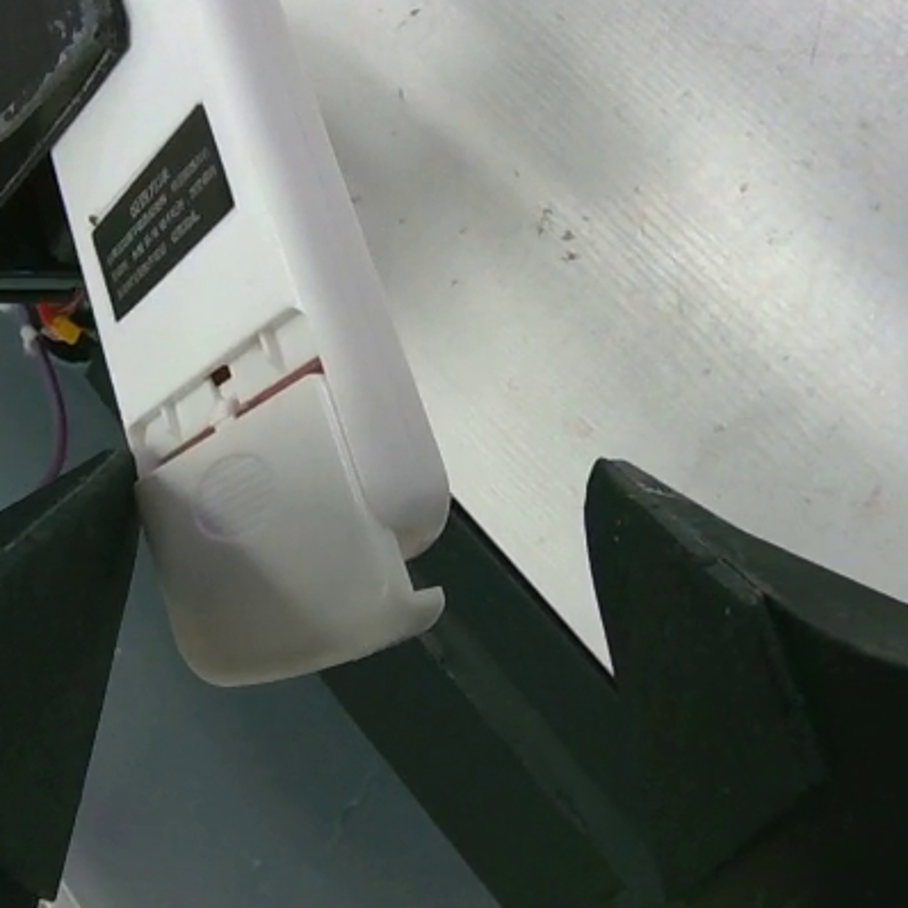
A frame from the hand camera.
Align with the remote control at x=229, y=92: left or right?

Left.

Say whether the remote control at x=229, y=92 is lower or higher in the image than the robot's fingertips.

Higher.

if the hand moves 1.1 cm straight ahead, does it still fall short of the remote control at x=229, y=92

Yes.

